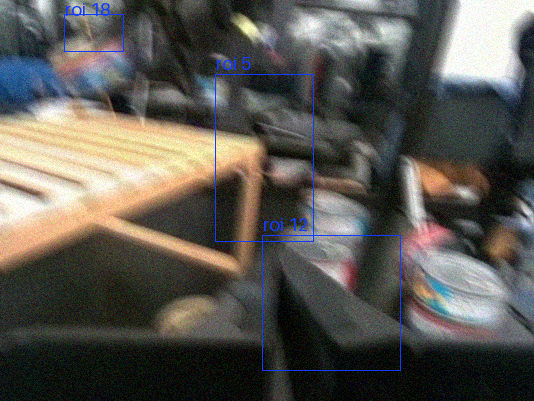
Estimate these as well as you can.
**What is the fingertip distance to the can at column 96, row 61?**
Something like 36.7cm.

